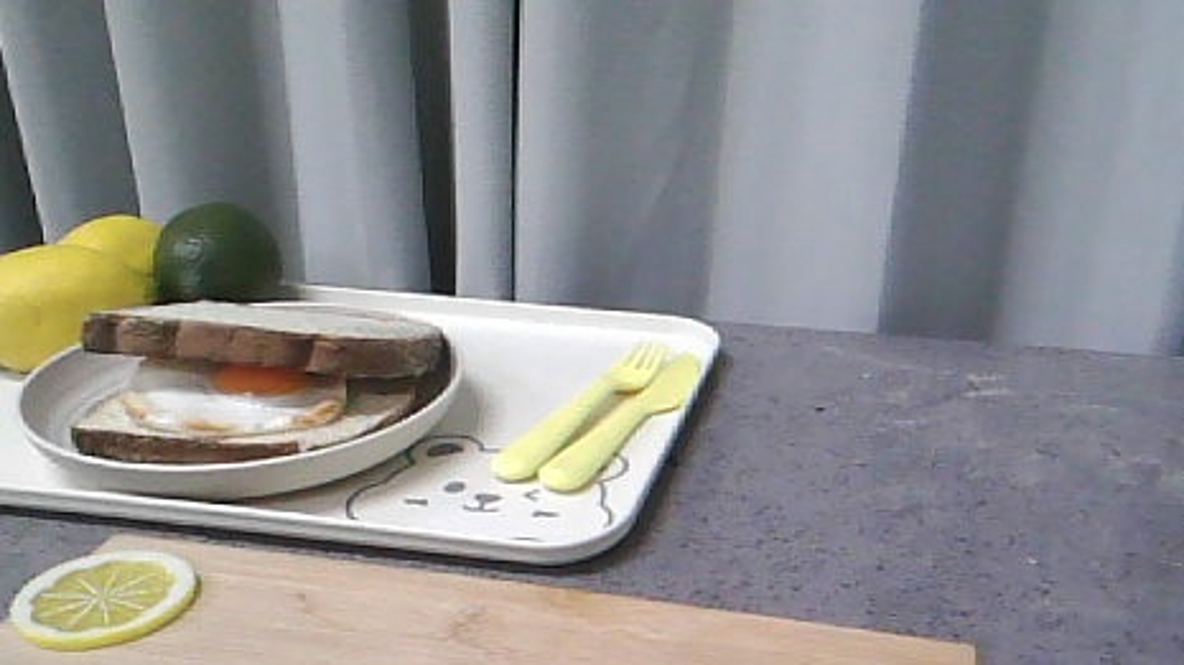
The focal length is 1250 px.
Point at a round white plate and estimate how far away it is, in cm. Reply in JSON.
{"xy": [67, 388], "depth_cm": 60.7}
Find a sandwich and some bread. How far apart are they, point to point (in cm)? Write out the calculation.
Sandwich: at (238, 383), depth ≈ 57.5 cm
Bread: at (332, 340), depth ≈ 56.0 cm
Offset in the image plane ≈ 5.0 cm
Depth offset = 57.5 − 56.0 = 1.5 cm
Distance = √(offset in the image plane² + depth offset²) = √(5.0² + 1.5²) = 5.2 cm
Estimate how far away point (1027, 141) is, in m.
0.703
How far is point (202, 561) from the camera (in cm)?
46.6
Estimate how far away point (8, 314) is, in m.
0.631
